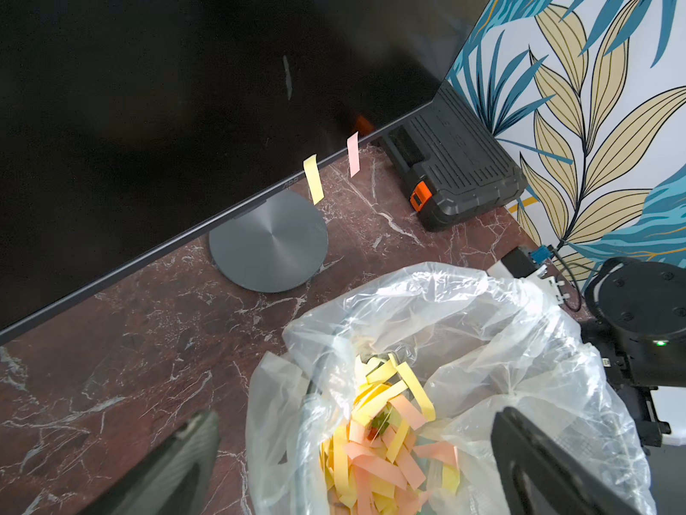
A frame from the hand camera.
Prompt: Which is more close to camera, the spot at column 294, row 79 or the spot at column 526, row 276?
Response: spot at column 294, row 79

Prompt: What depth would a depth sensor at the camera report for the spot at column 330, row 461 (inches)? Leave out the unit.
Response: 13.5

Prompt: Can you see whether the spot at column 567, row 132 or the spot at column 510, row 425 is farther from the camera?
Response: spot at column 567, row 132

Prompt: Tell me if the spot at column 474, row 443 is nearer to the camera than 6.2 inches. (Y/N)
Response: N

Prompt: Say the depth of the spot at column 492, row 376. I need it in inches. Leave out the unit.
Response: 12.0

Prompt: I want to know how far the spot at column 294, row 79 is from the spot at column 510, row 425. I need it in inches. Leave out the unit.
Response: 9.9

